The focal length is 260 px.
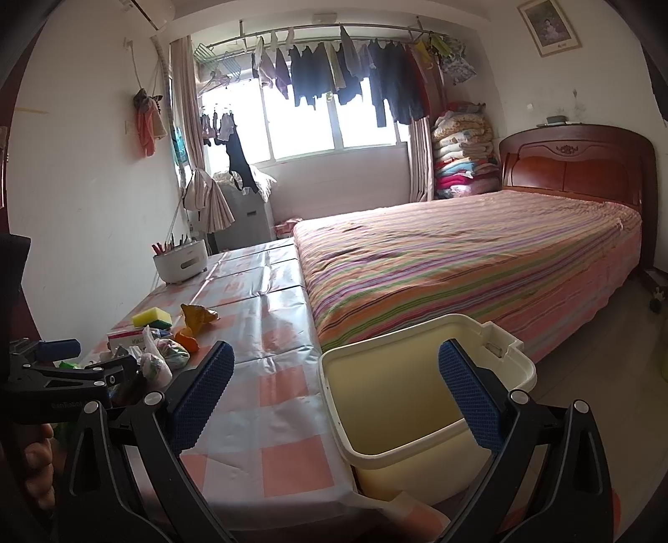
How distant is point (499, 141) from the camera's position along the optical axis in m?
2.031

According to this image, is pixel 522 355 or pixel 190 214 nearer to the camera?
pixel 522 355

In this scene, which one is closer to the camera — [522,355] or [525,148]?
[522,355]

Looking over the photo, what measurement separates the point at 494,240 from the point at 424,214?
62.8 centimetres

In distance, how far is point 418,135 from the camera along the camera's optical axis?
2.604 meters

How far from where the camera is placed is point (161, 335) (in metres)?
0.360

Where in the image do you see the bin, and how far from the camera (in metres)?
[418,472], 0.163 metres

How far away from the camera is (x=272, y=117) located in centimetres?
246.9

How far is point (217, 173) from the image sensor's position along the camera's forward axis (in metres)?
1.910

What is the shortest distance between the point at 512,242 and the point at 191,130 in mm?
2108

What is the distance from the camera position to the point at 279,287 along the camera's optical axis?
0.586 meters

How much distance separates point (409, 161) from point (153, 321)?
10.170 feet

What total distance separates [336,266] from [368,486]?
1.708 feet

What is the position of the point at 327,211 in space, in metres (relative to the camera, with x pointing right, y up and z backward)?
(-0.092, 0.706, -2.880)

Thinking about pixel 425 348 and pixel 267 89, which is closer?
pixel 425 348

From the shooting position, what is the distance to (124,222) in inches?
34.09

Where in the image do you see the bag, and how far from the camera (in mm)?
(157, 368), 250 mm

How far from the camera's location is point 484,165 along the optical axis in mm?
2136

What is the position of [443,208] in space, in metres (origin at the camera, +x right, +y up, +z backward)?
(0.607, 0.365, -1.330)
